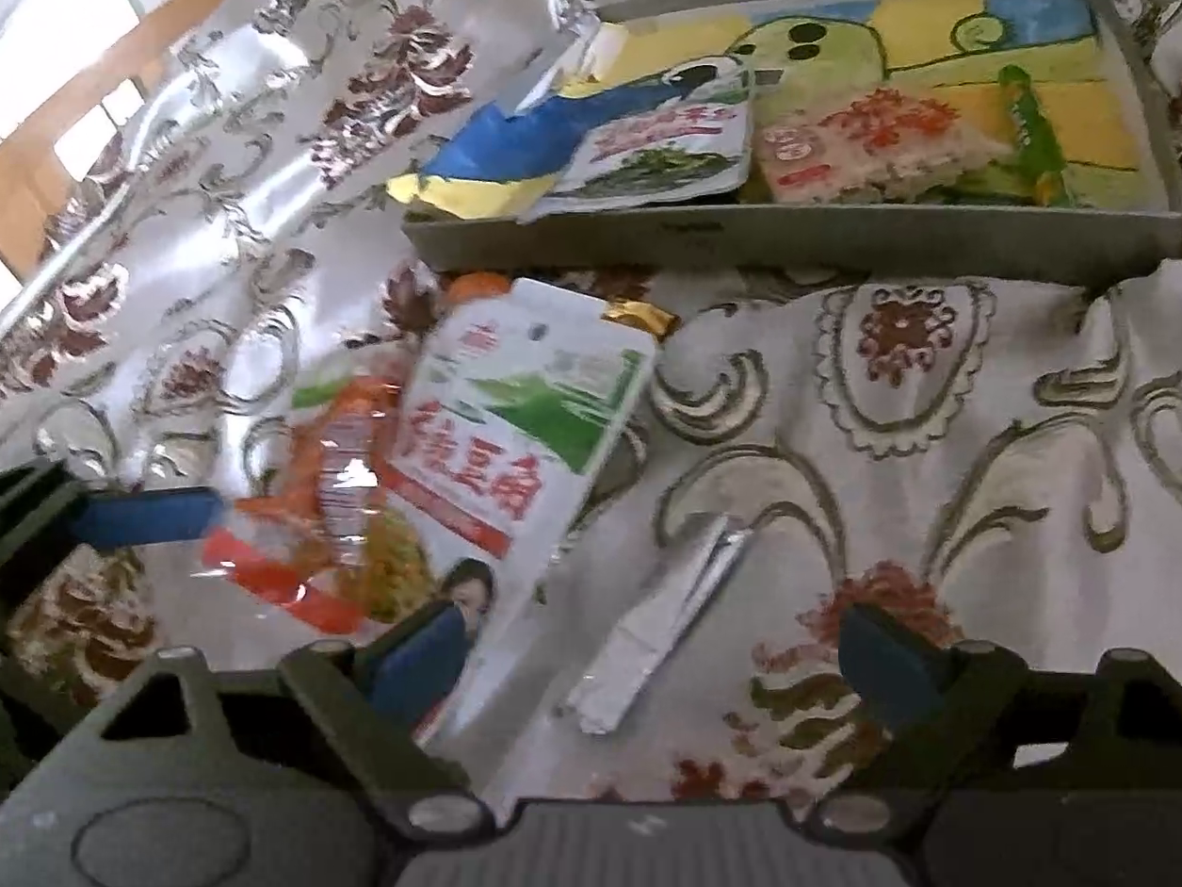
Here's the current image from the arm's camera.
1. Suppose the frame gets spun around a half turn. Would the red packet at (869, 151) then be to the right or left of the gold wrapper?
Left.
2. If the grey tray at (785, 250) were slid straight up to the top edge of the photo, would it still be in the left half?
No.
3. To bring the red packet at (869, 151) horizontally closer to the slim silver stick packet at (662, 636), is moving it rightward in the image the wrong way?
Yes.
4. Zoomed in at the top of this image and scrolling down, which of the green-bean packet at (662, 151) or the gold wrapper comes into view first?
The green-bean packet.
